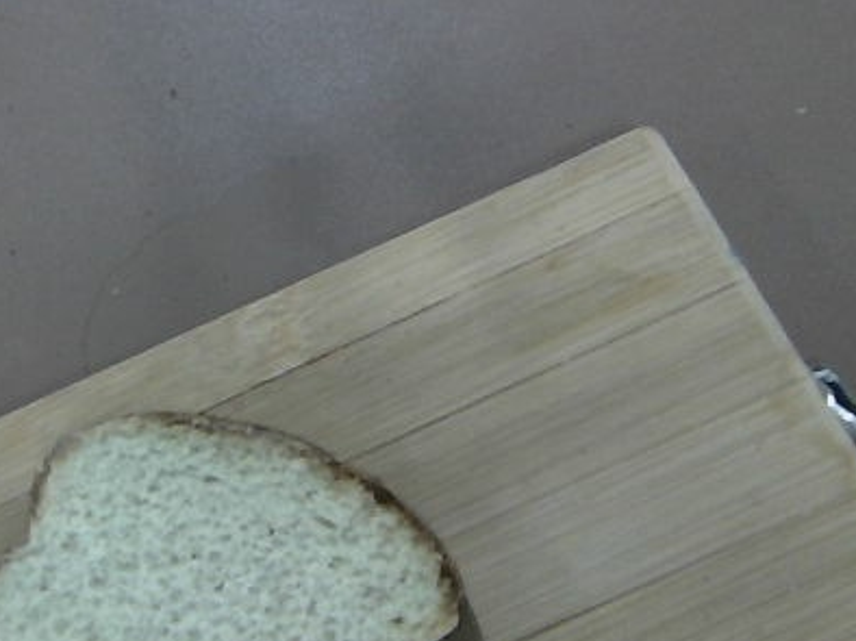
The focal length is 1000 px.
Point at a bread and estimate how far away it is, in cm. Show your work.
Position in the image: (205, 566)
Edge pixels: (3, 561), (448, 561)
Span in the image = 448 - 3 = 445 px
True span ~ 9.2 cm
Distance = focal length * true span / span in the image = 1000 * 9.2 / 445 = 20.7 cm
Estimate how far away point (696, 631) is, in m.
0.195
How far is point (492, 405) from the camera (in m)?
0.214
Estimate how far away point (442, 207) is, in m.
0.248
